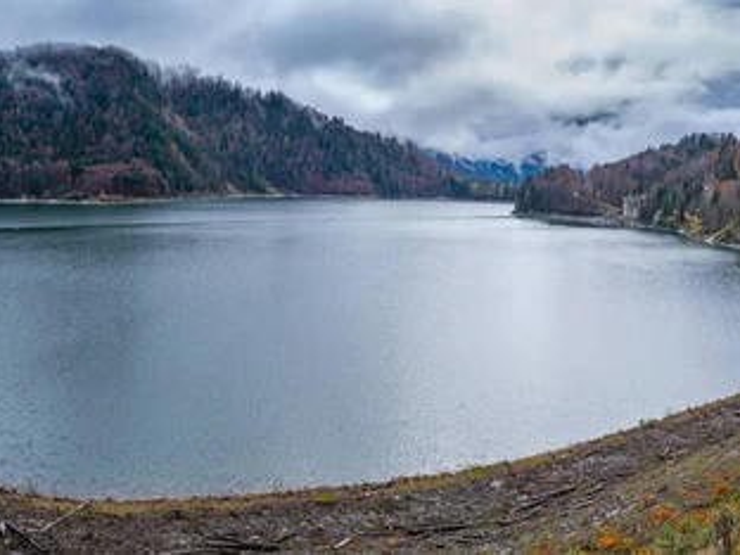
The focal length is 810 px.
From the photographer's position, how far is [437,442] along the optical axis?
35776mm

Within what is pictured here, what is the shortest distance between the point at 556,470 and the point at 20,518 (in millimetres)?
17950

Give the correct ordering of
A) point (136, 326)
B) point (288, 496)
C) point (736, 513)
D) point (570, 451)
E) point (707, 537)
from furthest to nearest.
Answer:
point (136, 326) > point (570, 451) > point (288, 496) > point (736, 513) > point (707, 537)

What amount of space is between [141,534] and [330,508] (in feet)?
19.5

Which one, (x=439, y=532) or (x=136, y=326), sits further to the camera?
(x=136, y=326)

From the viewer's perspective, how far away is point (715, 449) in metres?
28.3

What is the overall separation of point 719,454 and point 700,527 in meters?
11.8

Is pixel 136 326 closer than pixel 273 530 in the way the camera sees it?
No

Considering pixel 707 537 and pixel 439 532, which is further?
pixel 439 532

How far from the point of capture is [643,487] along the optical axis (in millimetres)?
24243

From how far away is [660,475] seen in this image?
1023 inches

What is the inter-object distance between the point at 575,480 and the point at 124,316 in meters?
44.7

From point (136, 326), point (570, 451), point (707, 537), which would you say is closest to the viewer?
point (707, 537)

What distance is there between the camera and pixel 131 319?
62691 millimetres

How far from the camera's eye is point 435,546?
71.9 feet

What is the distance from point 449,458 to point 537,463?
430 cm

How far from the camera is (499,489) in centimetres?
2726

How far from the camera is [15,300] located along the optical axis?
70.1m

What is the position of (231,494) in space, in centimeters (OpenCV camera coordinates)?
(-501, 779, 2869)

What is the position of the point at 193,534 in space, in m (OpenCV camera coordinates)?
(-5.04, 7.32, 22.61)

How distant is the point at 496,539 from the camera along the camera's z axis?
2206 centimetres

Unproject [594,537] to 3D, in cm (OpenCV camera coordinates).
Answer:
(497, 585, 1899)

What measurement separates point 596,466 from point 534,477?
249 cm
